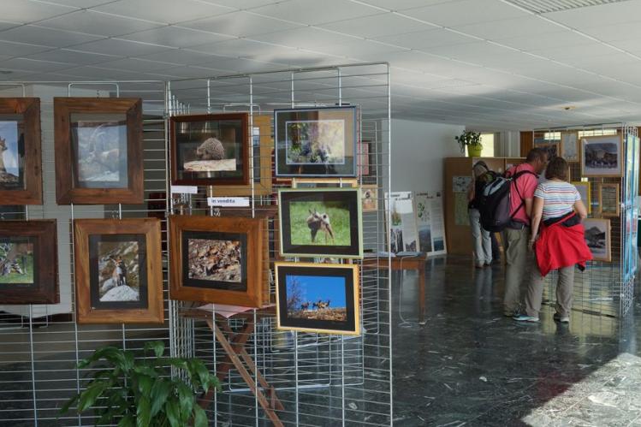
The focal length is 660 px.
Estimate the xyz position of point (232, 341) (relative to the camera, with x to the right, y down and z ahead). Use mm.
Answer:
(-537, 777, 4040)

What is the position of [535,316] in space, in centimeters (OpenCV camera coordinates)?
(229, 110, 708)

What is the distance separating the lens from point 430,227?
1288 centimetres

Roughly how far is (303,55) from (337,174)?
278 centimetres

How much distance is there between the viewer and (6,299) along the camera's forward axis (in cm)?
365

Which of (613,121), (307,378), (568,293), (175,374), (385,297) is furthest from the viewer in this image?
(613,121)

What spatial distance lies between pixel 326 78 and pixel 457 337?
284 centimetres

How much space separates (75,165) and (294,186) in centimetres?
116

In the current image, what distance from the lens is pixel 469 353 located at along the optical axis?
5.84 metres

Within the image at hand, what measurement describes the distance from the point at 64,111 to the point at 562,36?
3778 millimetres

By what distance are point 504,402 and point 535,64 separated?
348cm

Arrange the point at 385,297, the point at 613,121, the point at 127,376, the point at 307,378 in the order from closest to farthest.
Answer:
the point at 127,376 < the point at 307,378 < the point at 385,297 < the point at 613,121

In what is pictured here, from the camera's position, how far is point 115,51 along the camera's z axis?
5535mm

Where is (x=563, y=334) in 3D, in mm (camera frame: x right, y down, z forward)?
(2387, 1185, 6507)

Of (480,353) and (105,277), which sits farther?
(480,353)

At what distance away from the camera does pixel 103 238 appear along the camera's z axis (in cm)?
355

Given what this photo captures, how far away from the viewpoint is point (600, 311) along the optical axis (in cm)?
751

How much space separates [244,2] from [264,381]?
2.34 m

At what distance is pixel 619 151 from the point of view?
292 inches

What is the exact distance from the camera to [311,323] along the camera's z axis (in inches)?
135

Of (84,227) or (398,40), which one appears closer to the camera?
(84,227)

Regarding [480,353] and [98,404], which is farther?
[480,353]

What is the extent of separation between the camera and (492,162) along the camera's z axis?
1332 centimetres
